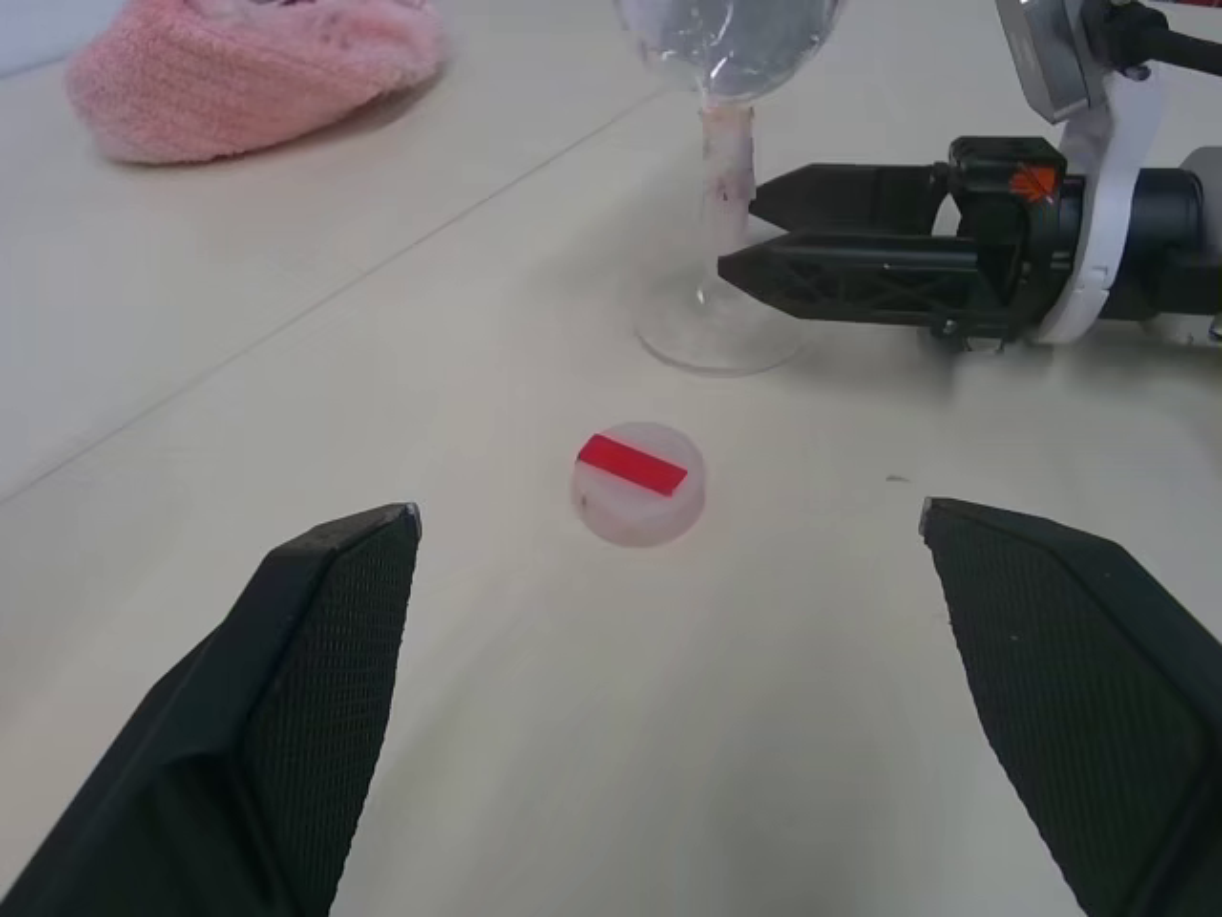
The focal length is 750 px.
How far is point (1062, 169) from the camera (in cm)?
21.0
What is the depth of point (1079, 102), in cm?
19.6
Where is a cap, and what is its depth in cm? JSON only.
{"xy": [640, 484], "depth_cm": 20.6}
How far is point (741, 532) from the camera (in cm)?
20.9
